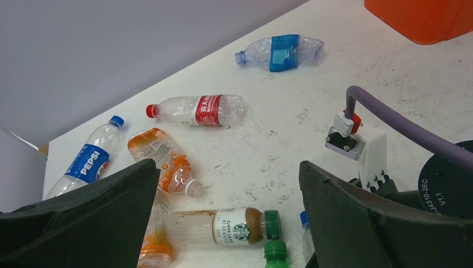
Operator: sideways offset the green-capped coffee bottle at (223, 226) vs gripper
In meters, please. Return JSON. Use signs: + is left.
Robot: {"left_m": 0.012}
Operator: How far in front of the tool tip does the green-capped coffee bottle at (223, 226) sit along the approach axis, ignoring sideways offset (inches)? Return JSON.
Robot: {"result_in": 1.4}
